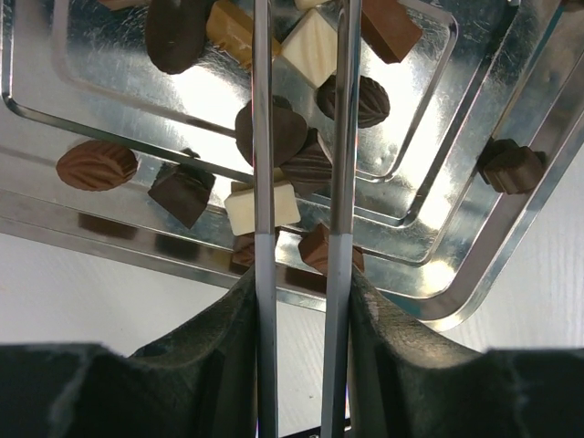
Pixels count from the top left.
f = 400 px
Suppose the robot wants the tray near 508,67 dead centre in its view. Should it rotate the camera right or left?
[1] right
[2] left
Answer: 1
Would a gripper nudging the tray near 508,67 straight to the image's vertical midline push it right or left?
[1] right
[2] left
Answer: 2
